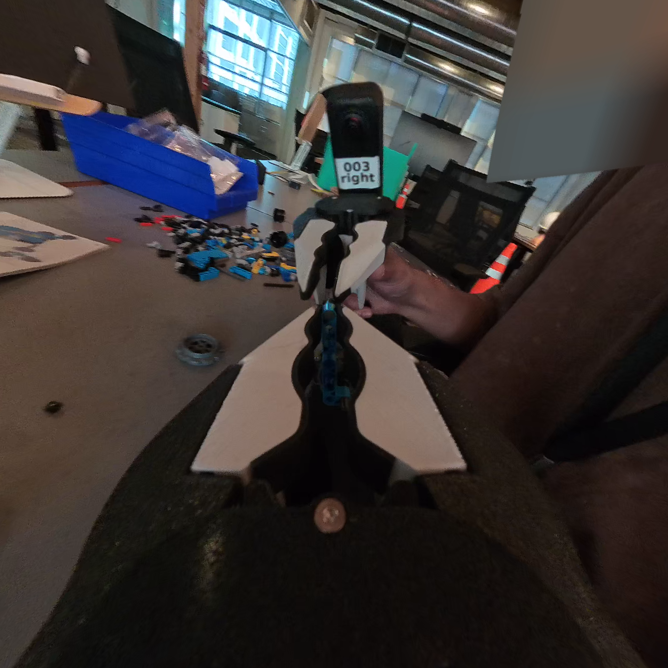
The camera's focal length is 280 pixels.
(1) Is point (x=38, y=32) out past 22 cm from the camera? Format: JSON
Solution: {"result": true}
(2) Point (x=271, y=297) and point (x=192, y=4): distance? Use cm. Format: JSON
Solution: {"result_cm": 461.8}
(3) So how far away from us is point (x=271, y=297) in this picture? Use cm. Format: JSON
Solution: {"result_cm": 40.0}
